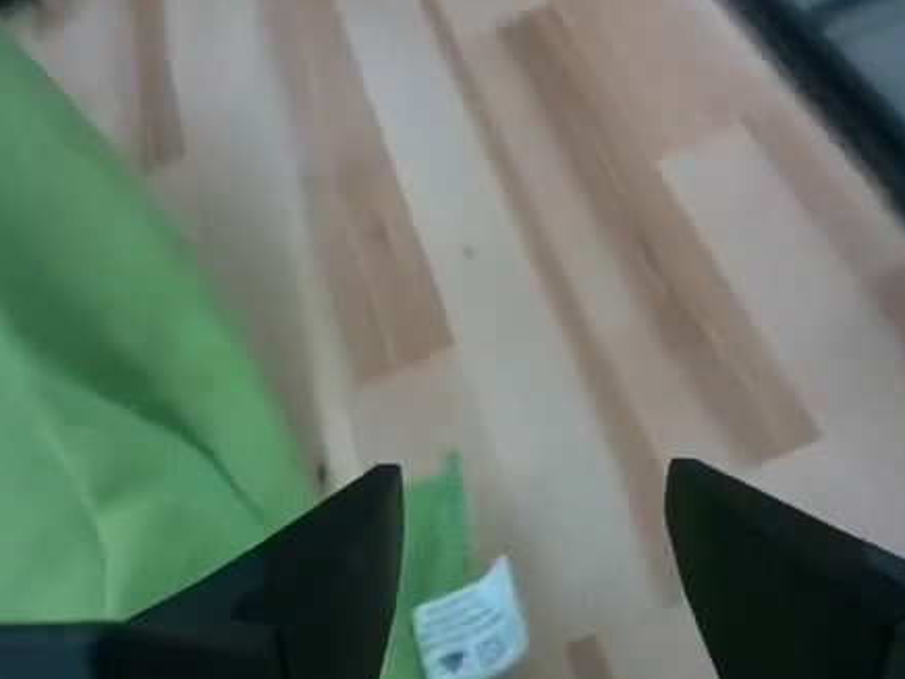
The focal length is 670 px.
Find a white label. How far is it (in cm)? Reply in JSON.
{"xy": [468, 630], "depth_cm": 13.7}
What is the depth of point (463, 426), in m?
0.21
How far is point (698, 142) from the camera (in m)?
0.23
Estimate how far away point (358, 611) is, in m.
0.08
